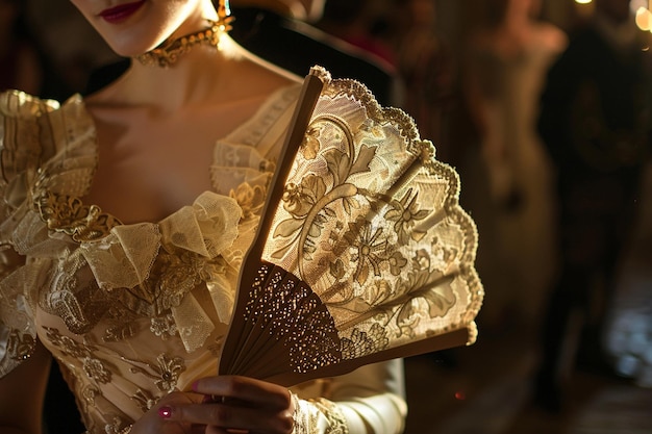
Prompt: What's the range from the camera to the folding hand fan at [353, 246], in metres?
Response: Close to 0.999 m.

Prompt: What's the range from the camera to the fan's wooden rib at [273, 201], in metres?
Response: Close to 0.978 m.

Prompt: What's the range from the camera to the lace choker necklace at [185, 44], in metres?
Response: Close to 1.163 m.

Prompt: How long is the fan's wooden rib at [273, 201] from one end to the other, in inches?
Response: 10.0 in.

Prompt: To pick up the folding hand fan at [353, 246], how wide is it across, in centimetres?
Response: Somewhere near 22.8 cm.

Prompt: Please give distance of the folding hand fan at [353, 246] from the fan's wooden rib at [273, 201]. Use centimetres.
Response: Around 7.8 cm, point to point.

